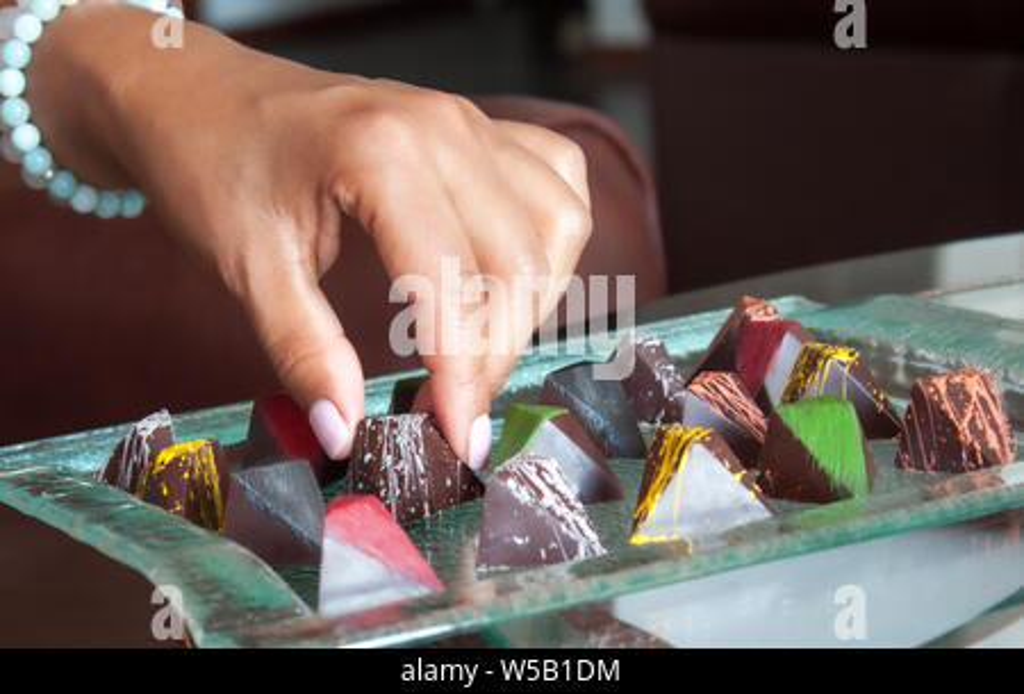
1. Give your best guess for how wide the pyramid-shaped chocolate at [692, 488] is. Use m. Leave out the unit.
0.023
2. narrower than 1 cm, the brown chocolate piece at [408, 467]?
No
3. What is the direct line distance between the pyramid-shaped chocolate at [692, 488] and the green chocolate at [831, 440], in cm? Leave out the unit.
3.5
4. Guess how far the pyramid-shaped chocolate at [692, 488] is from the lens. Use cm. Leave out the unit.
44.2
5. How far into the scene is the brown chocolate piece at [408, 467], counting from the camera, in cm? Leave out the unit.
46.5
